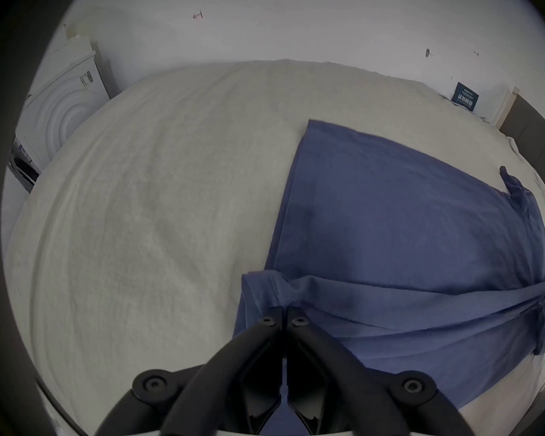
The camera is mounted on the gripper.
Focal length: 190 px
Distance of pixel (410, 335) from camera < 0.06 metres? nope
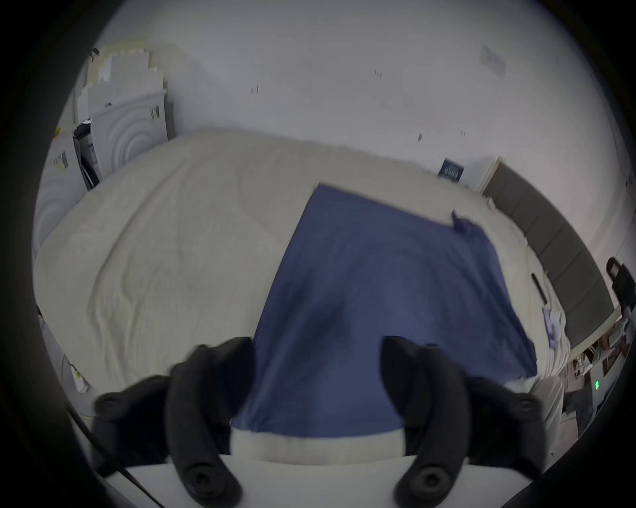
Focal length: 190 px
Distance of pixel (164, 313) from camera < 0.4 metres? yep
